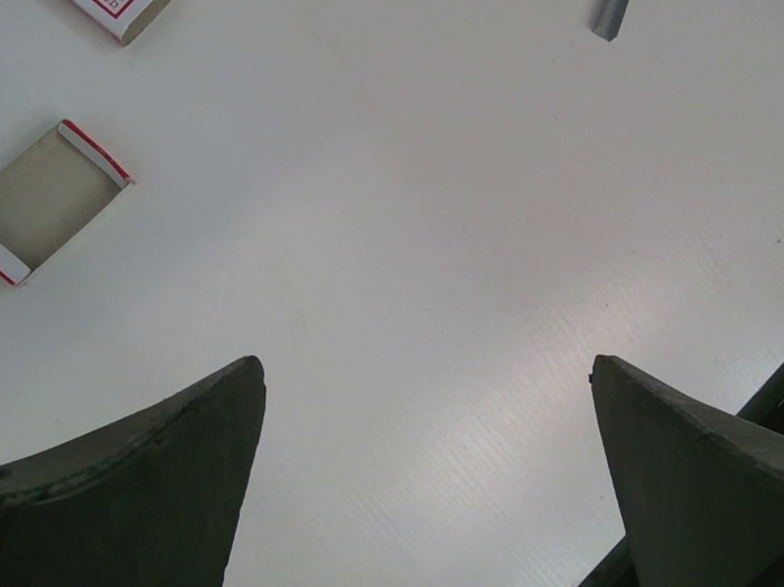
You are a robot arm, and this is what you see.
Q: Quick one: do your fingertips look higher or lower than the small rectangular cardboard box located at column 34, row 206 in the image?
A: lower
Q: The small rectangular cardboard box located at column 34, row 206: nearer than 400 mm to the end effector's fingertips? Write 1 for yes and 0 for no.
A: 1
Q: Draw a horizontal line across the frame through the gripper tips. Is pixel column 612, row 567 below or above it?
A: below
